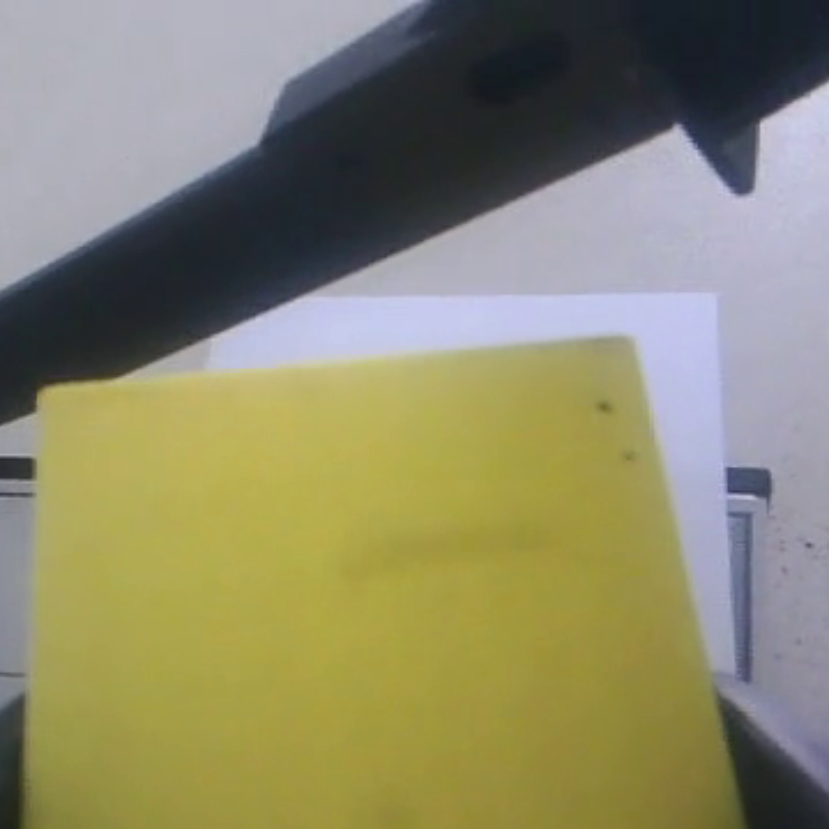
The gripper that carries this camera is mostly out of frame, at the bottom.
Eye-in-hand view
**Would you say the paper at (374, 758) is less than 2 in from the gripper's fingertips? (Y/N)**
Y

